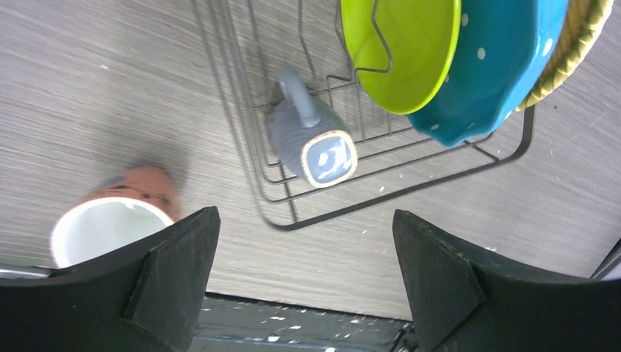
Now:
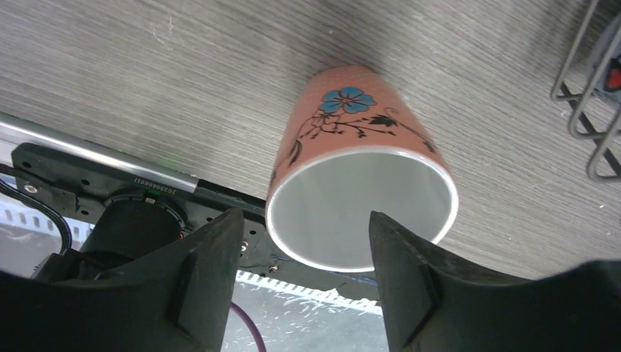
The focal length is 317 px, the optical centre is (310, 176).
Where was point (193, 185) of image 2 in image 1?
[43, 275]
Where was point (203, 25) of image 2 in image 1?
[35, 155]
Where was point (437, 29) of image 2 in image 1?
[189, 139]
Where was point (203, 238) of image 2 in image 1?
on the gripper
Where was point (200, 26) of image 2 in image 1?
[33, 156]
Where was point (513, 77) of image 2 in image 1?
[250, 158]
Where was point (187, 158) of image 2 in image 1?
[34, 251]
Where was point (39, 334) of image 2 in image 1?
on the gripper
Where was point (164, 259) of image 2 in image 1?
on the gripper
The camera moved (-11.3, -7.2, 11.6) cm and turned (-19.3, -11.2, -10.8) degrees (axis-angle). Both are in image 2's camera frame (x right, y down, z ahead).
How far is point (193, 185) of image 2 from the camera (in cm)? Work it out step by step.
Match in image 1: (43, 275)
Lens distortion: small
Corrected for the turn = (43, 275) rotated by (19.3, 11.2, 10.8) degrees = (137, 122)
Parallax in y = 122 - 185 = -63 px
Pixels from centre = 122 - 176 = -54 px
Depth = (focal length × move down - pixels from centre × move ahead) / parallax = (317 × (-7.2) - (-54) × 11.6) / (-63) = (-2282.4 - (-626.4)) / (-63) = -1656 / (-63) = 26.3 cm
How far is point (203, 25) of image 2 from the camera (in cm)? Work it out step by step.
Match in image 1: (35, 155)
Lens distortion: small
Corrected for the turn = (35, 155) rotated by (19.3, 11.2, 10.8) degrees = (125, 6)
Parallax in x = 125 - 203 = -78 px
Pixels from centre = 125 - 310 = -185 px
Depth = (focal length × move right - pixels from centre × move ahead) / parallax = (317 × (-11.3) - (-185) × 11.6) / (-78) = (-3582.1 - (-2146)) / (-78) = -1436.1 / (-78) = 18.4 cm
